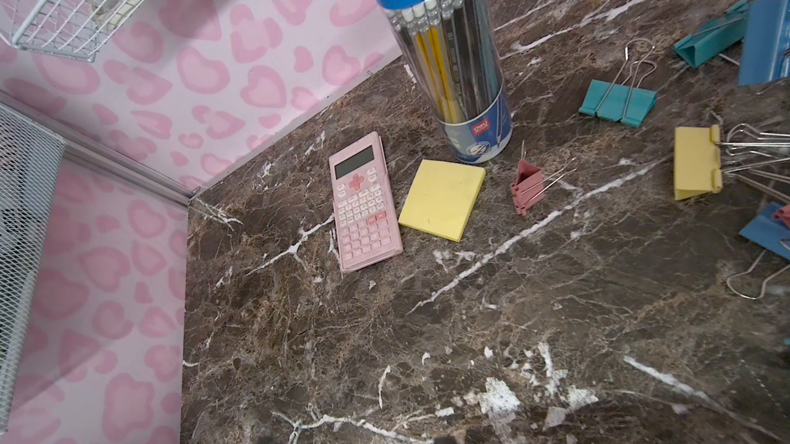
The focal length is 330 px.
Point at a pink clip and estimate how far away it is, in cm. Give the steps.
Pixel: (529, 184)
Endpoints: (526, 160), (528, 209)
Apparent size = sqrt((528 - 526)^2 + (209 - 160)^2) = 49 px
True size: about 4.7 cm
Depth = focal length * true size / apparent size = 330 * 4.7 / 49 = 31.7 cm
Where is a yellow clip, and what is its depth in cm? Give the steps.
Pixel: (696, 141)
Endpoints: (696, 127), (698, 194)
Apparent size = sqrt((698 - 696)^2 + (194 - 127)^2) = 67 px
True size: about 5.2 cm
Depth = focal length * true size / apparent size = 330 * 5.2 / 67 = 25.6 cm
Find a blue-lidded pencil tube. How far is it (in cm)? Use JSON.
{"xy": [433, 4], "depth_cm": 20.7}
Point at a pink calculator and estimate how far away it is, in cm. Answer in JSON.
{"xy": [364, 211], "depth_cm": 40.7}
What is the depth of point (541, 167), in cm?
32.7
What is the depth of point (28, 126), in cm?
40.8
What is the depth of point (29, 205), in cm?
39.0
